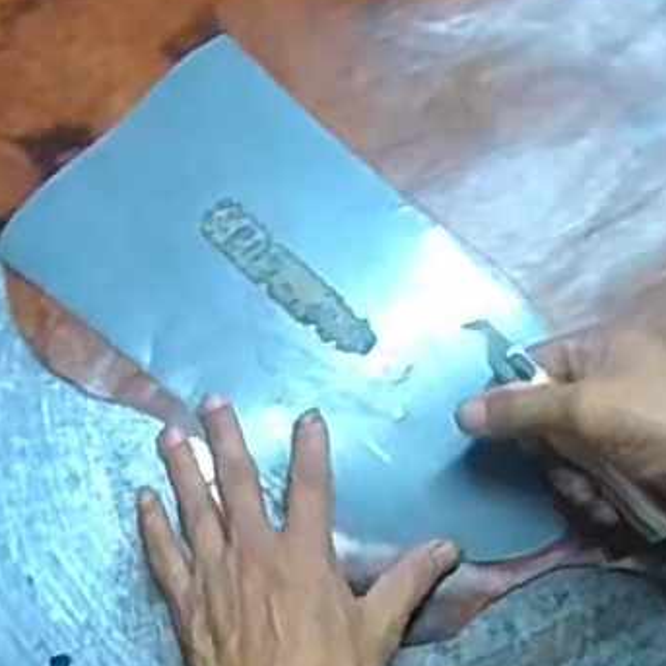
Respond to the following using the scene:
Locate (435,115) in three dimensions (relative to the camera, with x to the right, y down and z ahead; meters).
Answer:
(0.055, -0.116, 0.580)

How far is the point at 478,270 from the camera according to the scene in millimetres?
551

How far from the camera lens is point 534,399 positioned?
1.503 feet

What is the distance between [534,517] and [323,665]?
0.454 feet

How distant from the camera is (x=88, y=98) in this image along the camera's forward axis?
580mm

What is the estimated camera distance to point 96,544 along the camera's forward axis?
51.5 cm

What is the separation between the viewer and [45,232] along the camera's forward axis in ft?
1.835

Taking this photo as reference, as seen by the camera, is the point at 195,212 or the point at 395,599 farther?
the point at 195,212

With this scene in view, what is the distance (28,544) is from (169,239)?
0.546ft

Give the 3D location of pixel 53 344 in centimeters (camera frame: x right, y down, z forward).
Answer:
(-14.0, 0.6, 54.3)

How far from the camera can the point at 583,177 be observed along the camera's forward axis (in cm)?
57.2

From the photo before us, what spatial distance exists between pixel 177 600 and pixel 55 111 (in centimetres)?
26.8

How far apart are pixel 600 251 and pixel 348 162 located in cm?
13.8

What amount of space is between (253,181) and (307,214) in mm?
34

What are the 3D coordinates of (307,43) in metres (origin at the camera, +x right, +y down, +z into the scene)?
(-0.014, -0.158, 0.592)

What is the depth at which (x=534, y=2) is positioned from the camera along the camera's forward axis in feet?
1.962

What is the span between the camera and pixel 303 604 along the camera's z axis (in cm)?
45.3

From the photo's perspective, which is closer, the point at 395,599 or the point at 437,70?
the point at 395,599

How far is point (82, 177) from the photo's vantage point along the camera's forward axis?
1.861 feet

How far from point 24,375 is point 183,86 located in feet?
0.576
